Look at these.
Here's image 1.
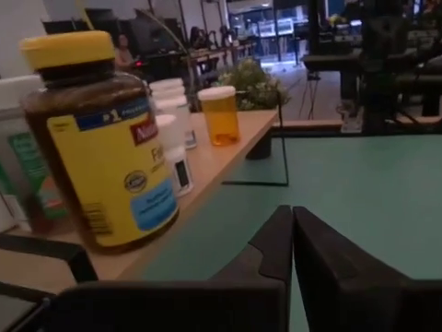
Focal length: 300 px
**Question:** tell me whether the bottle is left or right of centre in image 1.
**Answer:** left

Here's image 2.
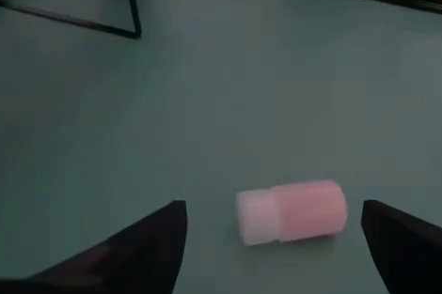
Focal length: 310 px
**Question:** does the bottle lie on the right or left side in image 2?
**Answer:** right

